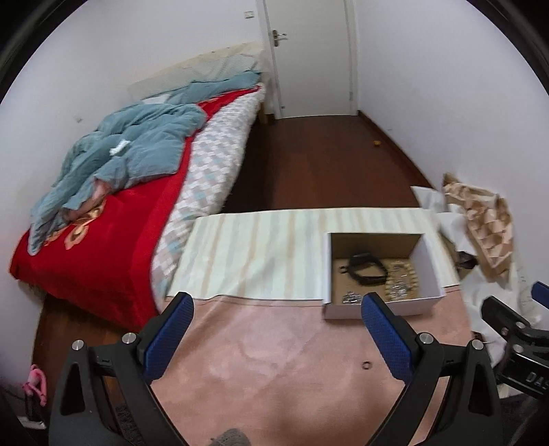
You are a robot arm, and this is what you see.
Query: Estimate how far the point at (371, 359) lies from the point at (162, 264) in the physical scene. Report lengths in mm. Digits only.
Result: 415
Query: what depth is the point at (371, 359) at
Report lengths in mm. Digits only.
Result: 248
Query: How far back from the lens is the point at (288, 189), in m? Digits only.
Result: 1.253
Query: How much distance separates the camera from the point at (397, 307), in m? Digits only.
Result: 0.250
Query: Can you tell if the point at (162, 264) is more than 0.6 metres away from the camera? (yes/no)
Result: No
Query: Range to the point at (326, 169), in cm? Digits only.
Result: 135.0
